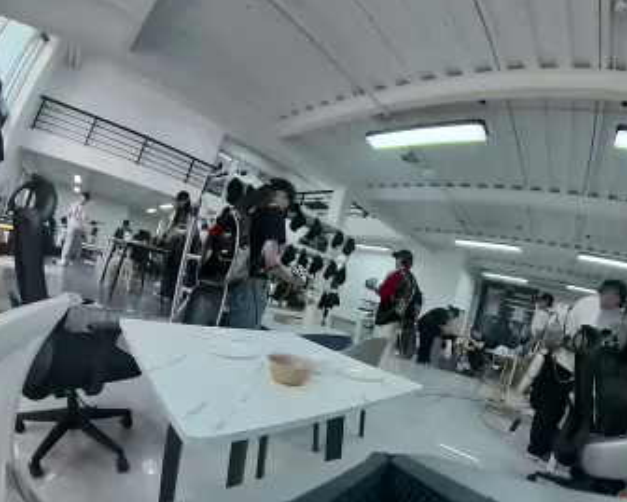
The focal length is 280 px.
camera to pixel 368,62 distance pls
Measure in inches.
90.4 in
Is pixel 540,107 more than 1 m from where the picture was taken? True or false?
true
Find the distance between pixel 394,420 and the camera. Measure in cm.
206.4 cm
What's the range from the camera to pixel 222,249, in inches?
61.2 in
